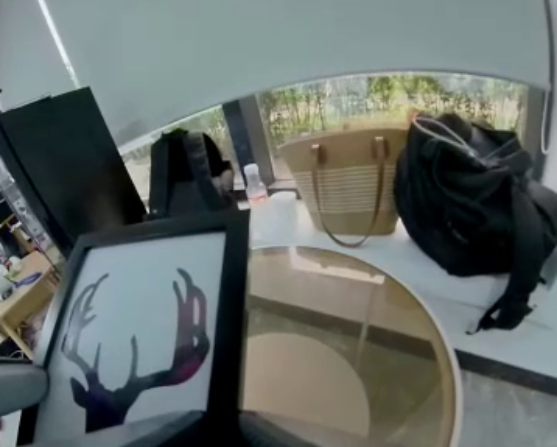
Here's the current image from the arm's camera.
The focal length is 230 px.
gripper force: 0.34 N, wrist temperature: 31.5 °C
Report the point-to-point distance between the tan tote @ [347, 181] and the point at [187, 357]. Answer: approx 57.3 centimeters
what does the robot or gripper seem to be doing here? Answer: it seems to be handling a framed picture of a deer's head over a round table.
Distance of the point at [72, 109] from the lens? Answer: The point at [72, 109] sits about 60.6 centimeters away.
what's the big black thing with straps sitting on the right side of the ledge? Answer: it's a black backpack.
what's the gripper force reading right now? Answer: 0.34 N
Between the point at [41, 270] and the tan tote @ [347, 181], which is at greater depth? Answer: The point at [41, 270] is farther.
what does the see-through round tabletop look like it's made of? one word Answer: glass
